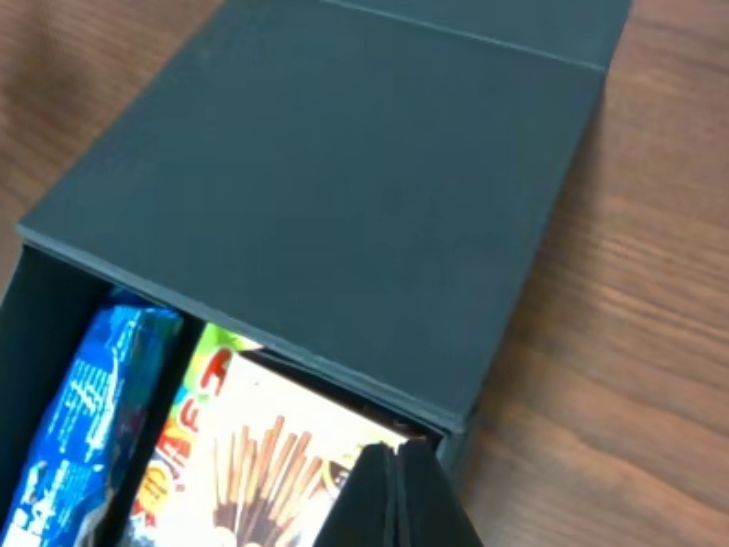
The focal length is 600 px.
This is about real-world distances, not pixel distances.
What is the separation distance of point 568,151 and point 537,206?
0.033 metres

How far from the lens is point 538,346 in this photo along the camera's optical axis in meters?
0.268

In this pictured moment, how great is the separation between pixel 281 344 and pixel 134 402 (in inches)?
4.50

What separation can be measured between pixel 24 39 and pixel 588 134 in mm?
337

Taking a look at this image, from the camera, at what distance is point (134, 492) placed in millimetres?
309

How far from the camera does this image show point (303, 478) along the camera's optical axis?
0.198m

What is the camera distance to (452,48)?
0.288 metres

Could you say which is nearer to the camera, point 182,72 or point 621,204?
point 621,204

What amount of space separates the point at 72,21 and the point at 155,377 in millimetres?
226

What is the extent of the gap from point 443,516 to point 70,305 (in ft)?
0.865

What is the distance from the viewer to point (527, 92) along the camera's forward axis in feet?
0.880

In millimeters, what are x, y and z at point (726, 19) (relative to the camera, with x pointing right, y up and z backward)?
(164, 115, -260)

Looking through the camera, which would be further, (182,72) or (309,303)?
(182,72)

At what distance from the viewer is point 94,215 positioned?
0.252 m

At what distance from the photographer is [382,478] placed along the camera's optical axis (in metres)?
0.078

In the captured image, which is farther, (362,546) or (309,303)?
(309,303)

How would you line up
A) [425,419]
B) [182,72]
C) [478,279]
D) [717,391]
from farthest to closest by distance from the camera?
[182,72], [717,391], [478,279], [425,419]

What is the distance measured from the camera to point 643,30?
0.270 meters

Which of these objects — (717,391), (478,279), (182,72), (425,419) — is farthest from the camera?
(182,72)

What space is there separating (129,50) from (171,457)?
0.753 ft

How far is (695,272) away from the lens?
9.96 inches

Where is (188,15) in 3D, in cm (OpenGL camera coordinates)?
(-10.0, 14.6, -33.9)

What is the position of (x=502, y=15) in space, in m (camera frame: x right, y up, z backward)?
(0.068, 0.127, -0.288)
